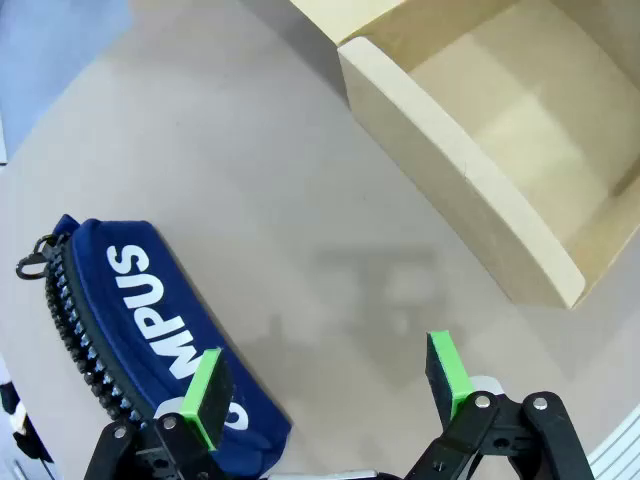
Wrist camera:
The navy pouch at [135, 315] has a depth from the camera of twenty-one centimetres.
Seen from the camera, the point at [76, 447] lies at a depth of twenty-seven centimetres.
The depth at the point at [110, 93] is thirty centimetres.
Depth-wise, of the point at [143, 455] and the point at [497, 300], the nearer is the point at [143, 455].
The range from the camera to the point at [152, 250] is twenty-five centimetres.
